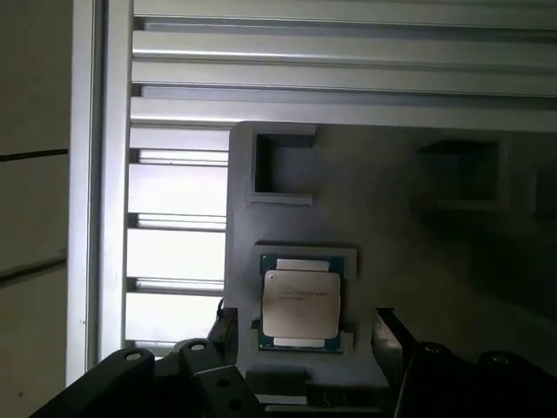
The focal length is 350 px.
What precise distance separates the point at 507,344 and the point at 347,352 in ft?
0.323

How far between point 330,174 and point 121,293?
0.482 feet

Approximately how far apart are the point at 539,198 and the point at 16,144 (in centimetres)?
127.1

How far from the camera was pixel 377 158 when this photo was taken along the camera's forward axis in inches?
7.90

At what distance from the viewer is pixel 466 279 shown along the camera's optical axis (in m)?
0.202

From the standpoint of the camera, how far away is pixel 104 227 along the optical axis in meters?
0.210

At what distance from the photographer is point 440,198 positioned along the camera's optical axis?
0.200 m

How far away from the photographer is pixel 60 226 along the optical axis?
3.413 ft

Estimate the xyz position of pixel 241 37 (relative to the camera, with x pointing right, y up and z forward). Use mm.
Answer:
(-23, 105, 205)

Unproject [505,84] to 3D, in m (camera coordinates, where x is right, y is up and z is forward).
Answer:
(0.135, 0.077, 0.203)

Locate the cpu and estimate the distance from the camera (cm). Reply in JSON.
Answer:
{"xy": [300, 303], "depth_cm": 18.8}

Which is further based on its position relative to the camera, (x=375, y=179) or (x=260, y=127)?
(x=375, y=179)

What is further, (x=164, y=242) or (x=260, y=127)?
(x=164, y=242)

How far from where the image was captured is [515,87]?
0.667 feet

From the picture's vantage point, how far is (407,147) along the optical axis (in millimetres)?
200

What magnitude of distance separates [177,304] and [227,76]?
0.466 feet

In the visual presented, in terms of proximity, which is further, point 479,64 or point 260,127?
point 479,64

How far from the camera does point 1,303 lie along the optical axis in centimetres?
105.3
